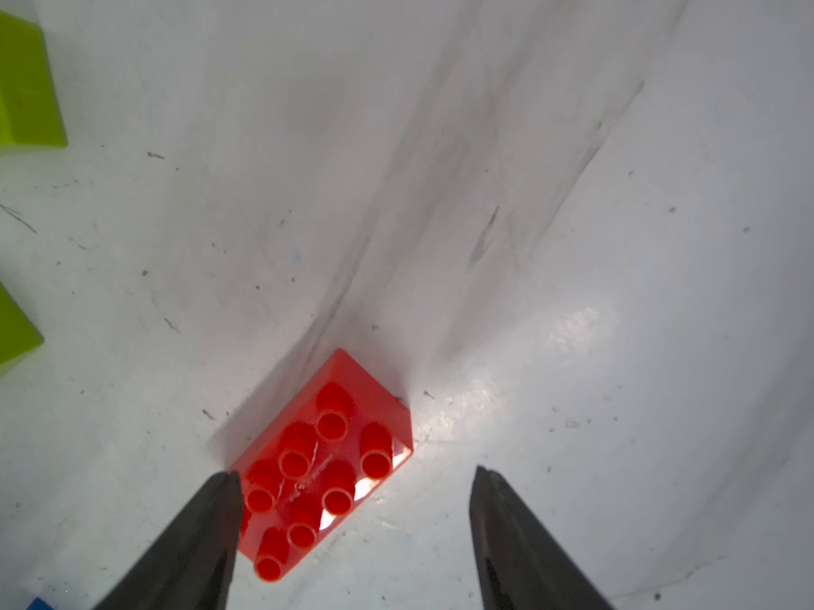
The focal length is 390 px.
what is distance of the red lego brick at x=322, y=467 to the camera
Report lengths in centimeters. Approx. 11.7 centimeters
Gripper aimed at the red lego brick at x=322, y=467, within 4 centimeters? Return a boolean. True
